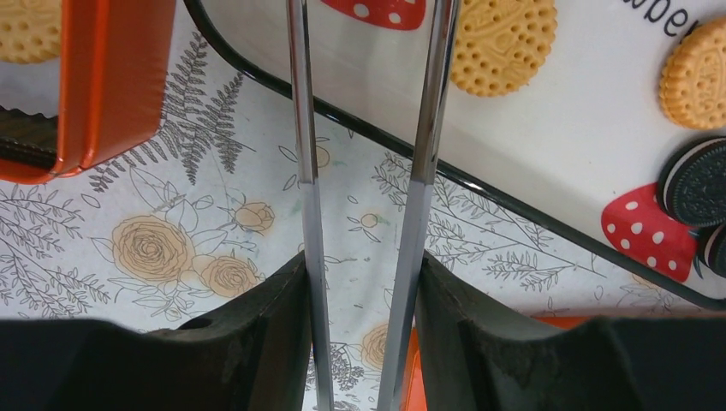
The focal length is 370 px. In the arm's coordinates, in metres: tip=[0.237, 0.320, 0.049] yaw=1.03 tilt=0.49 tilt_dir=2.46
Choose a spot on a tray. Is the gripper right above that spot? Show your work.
Tray: pixel (557, 129)
Spot straight below the gripper: (359, 212)
Offset right in the picture ≈ 0.097 m
Offset up in the picture ≈ 0.041 m
Picture right, in the arm's axes = (cos(yaw), sin(yaw)) = (cos(1.03), sin(1.03)) = (0.515, 0.857)
Picture up, in the arm's axes = (-sin(yaw), cos(yaw)) = (-0.857, 0.515)
Move = offset right × picture right + offset up × picture up = 0.097 × (0.515, 0.857) + 0.041 × (-0.857, 0.515) = (0.015, 0.104) m
New position = tip + move = (0.237, 0.320) + (0.015, 0.104) = (0.252, 0.424) m
Distance to move = √(0.015² + 0.104²) = 0.105 m
Lined up (within 0.02 m)? 0.105 ≥ 0.02, so no
